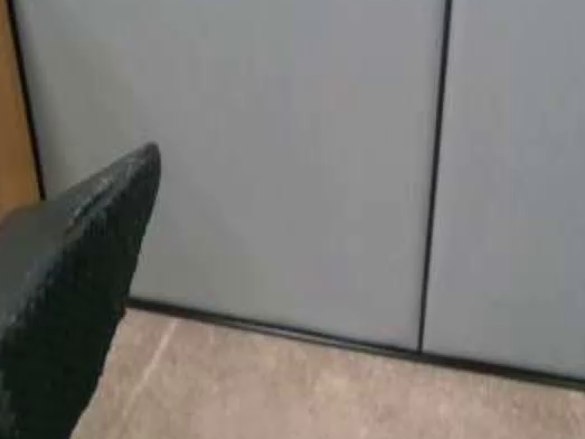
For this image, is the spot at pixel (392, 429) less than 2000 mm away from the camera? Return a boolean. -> true
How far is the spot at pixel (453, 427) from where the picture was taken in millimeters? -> about 677 mm
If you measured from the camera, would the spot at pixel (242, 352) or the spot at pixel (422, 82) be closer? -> the spot at pixel (422, 82)
